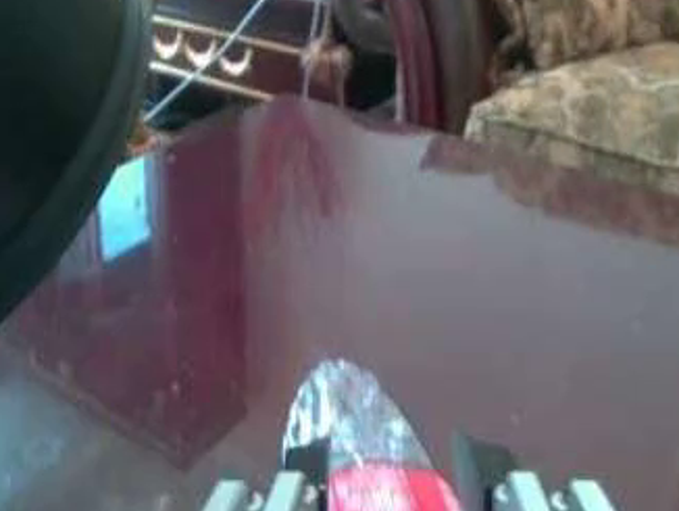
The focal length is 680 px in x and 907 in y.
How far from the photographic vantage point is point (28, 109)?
24.4 centimetres

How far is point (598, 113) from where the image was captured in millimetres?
1083

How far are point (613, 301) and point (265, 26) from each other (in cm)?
115.3

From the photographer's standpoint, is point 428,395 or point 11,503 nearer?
point 11,503

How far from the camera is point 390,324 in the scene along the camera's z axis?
488 mm

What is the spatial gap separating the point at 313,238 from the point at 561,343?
219 mm

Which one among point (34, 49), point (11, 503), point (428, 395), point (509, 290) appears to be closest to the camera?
point (34, 49)

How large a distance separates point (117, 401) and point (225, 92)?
1.290 meters

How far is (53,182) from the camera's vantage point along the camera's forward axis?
0.848 ft

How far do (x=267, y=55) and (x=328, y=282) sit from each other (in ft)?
3.592

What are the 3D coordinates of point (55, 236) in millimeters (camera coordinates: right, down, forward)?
(-109, -6, 261)

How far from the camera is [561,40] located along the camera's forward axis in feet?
4.048

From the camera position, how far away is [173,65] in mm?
1692

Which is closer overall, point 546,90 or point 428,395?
point 428,395

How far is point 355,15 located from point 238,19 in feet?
1.232

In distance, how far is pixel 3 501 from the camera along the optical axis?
13.71 inches

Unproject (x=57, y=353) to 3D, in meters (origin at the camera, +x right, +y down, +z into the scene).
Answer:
(-0.185, 0.048, 0.447)

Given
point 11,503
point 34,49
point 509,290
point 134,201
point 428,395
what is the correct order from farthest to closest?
point 134,201
point 509,290
point 428,395
point 11,503
point 34,49

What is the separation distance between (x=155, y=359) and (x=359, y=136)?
1.317ft

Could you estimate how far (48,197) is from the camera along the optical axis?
25.8 centimetres

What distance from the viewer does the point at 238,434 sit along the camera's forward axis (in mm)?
392

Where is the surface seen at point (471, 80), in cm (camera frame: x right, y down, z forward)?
(24.0, -23.9, 122.3)

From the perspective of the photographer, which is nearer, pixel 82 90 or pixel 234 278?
pixel 82 90
